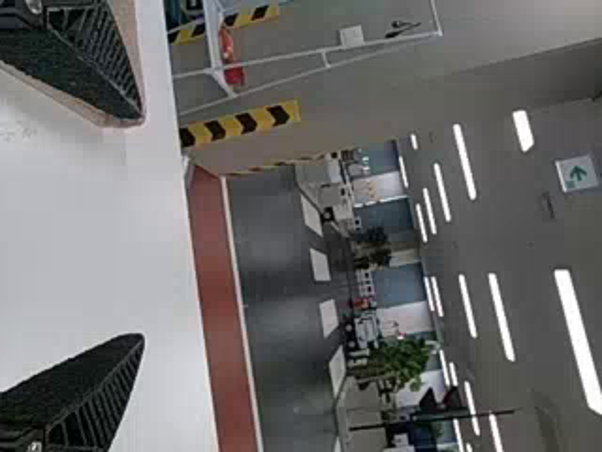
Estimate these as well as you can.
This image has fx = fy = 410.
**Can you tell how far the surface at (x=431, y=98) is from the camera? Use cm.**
235.4

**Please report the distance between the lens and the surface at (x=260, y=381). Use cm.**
331.6

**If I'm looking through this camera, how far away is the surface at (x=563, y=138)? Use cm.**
324.6

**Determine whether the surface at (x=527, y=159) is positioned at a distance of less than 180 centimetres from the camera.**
nope

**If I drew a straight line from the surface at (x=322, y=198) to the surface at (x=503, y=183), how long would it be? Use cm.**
460.0

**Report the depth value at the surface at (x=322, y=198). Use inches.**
356.1

